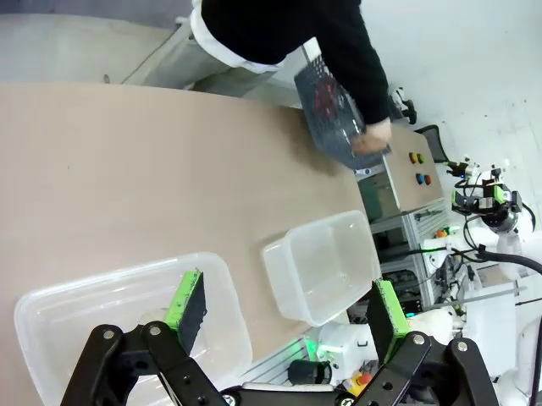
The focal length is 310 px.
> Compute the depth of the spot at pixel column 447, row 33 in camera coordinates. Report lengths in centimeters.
I'd estimate 172.5cm.
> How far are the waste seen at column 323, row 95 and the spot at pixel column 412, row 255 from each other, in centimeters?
Close to 129.8cm.
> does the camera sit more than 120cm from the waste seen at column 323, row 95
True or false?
False
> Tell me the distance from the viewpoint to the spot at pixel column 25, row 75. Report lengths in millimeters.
Approximately 1052mm.
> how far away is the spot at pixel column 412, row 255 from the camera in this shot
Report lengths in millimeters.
About 1686mm from the camera.
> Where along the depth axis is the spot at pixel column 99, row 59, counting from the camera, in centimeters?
Looks like 136.3cm.
